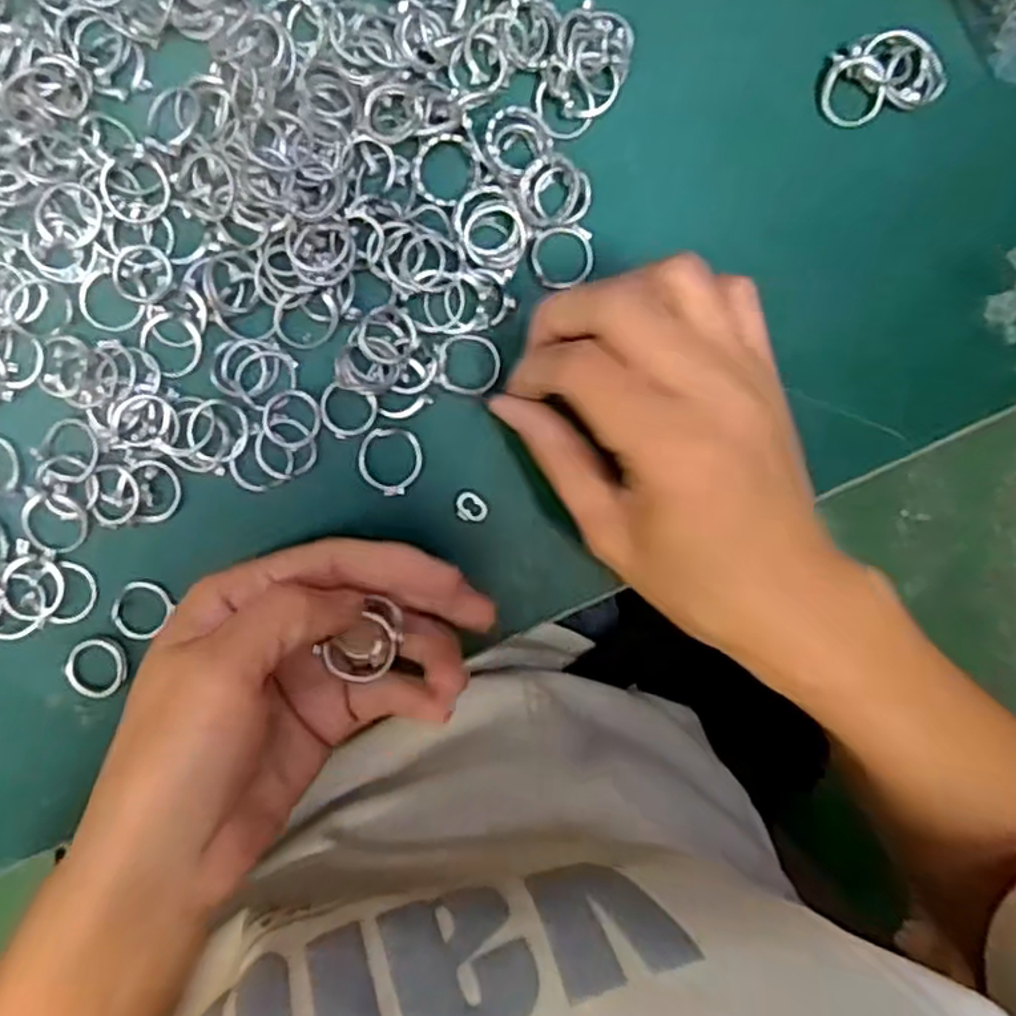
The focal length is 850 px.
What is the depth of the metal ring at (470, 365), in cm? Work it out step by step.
Endpoints: (437, 365), (502, 365)
Physical span ≈ 2.2 cm
Span in the image = 502 - 437 = 65 px
Depth = focal length × physical span / span in the image = 850 × 2.2 / 65 = 28.8 cm
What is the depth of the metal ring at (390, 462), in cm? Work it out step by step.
Endpoints: (391, 428), (391, 496)
Physical span ≈ 2.4 cm
Span in the image = 496 - 428 = 68 px
Depth = focal length × physical span / span in the image = 850 × 2.4 / 68 = 30.0 cm
